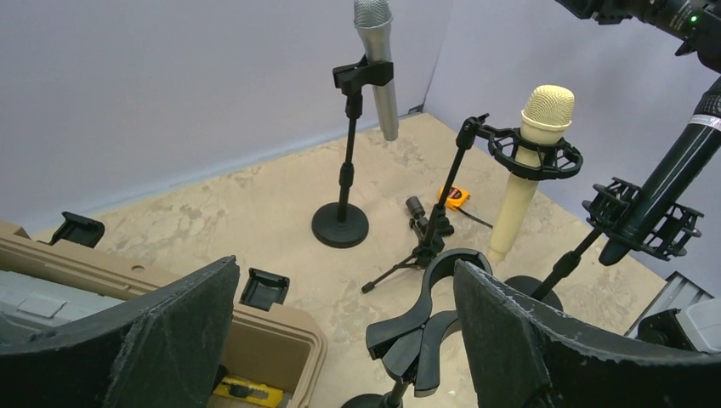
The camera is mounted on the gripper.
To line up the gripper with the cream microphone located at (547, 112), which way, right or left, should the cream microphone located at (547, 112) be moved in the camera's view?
left
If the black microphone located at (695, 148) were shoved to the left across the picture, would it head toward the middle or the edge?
the middle
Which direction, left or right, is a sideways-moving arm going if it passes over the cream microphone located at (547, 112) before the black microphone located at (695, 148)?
right
